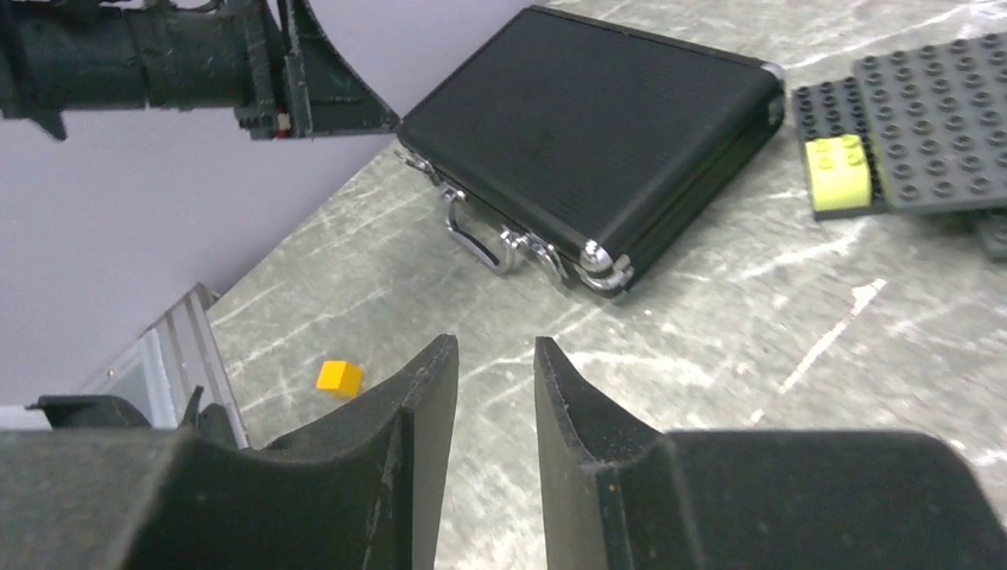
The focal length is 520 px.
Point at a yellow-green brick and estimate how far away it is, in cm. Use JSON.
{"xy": [836, 173], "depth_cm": 34.0}
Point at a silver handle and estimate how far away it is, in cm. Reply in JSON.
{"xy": [469, 238], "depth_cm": 47.7}
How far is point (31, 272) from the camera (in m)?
0.527
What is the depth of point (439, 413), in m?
0.117
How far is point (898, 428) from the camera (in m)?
0.281
